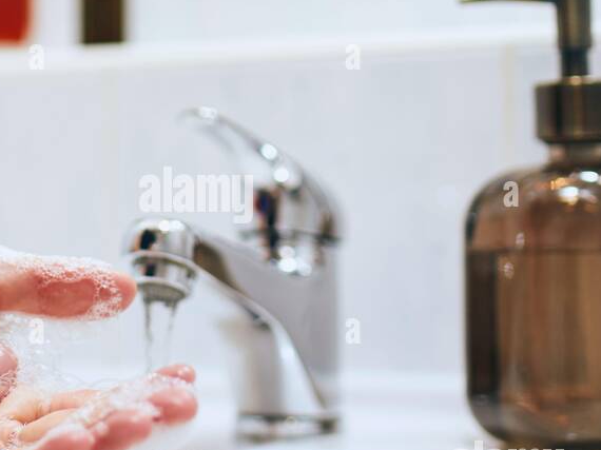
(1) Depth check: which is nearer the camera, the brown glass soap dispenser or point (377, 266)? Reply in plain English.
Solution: Closer: the brown glass soap dispenser
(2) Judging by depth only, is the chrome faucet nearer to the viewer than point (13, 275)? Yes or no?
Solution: no
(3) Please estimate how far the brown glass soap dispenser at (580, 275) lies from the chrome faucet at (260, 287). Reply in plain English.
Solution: Somewhere around 5.2in.
